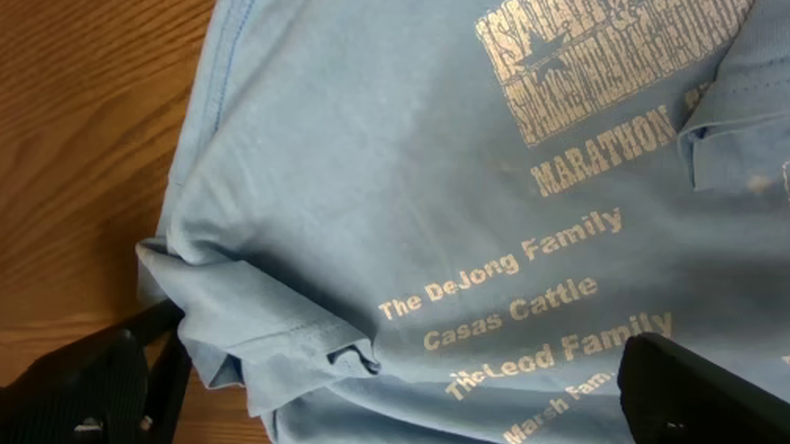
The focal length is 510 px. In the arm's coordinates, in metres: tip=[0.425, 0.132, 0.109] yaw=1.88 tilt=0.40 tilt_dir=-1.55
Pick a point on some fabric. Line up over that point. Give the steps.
Fabric: pixel (531, 157)
Where the gripper would land: (496, 176)
Offset right in the picture ~ 0.012 m
Offset up in the picture ~ 0.009 m
Picture right, in the arm's axes = (cos(yaw), sin(yaw)) = (cos(1.88), sin(1.88)) = (-0.304, 0.953)
Picture up, in the arm's axes = (-sin(yaw), cos(yaw)) = (-0.953, -0.304)
Move = offset right * picture right + offset up * picture up = 0.012 * (-0.304, 0.953) + 0.009 * (-0.953, -0.304) = (-0.012, 0.009) m
New position = tip + move = (0.425, 0.132) + (-0.012, 0.009) = (0.413, 0.141) m
Length of the move = sqrt((-0.012)**2 + 0.009**2) = 0.015 m
Lined up before the move (within 0.02 m)? 0.015 < 0.02, so yes
